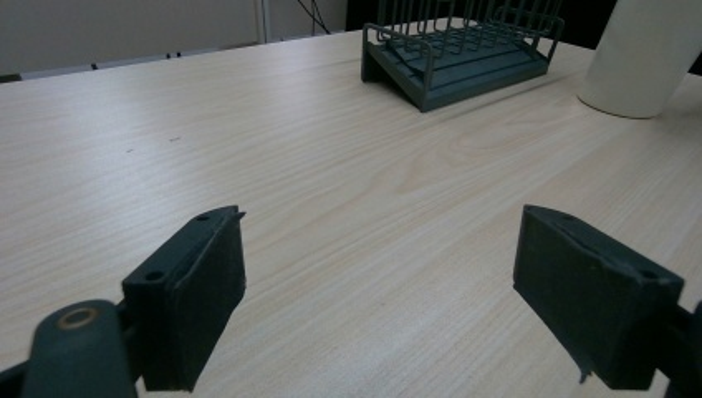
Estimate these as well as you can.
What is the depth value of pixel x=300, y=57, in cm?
It's about 46.2 cm away.

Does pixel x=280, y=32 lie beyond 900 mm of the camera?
Yep.

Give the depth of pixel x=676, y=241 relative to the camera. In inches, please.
Around 8.7 in.

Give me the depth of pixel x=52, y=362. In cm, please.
Roughly 5.1 cm from the viewpoint.

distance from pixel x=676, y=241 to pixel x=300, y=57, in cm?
Straight line: 41.5 cm.

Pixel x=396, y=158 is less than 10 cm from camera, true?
Nope.

